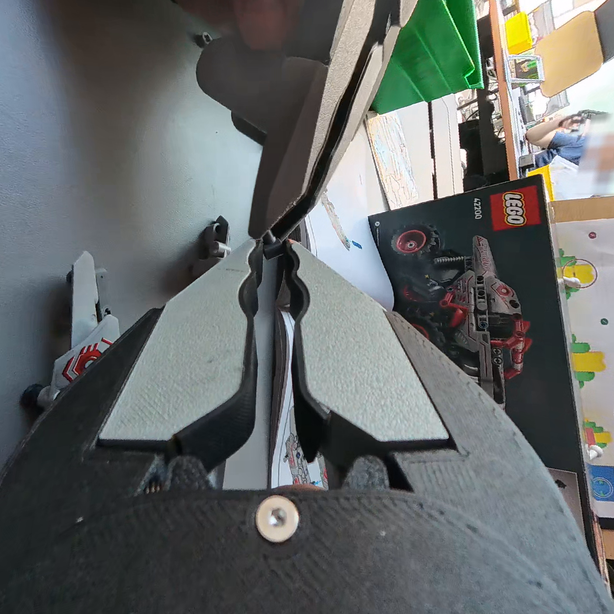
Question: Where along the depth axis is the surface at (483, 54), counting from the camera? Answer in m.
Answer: 1.896 meters

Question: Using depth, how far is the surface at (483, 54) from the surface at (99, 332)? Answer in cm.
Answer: 247.3 centimeters

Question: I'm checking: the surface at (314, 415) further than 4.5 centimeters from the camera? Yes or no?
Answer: yes

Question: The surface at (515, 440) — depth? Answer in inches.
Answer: 2.8 inches

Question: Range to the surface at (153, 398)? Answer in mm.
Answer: 70 millimeters

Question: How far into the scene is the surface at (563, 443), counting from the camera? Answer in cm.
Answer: 25.3 centimeters

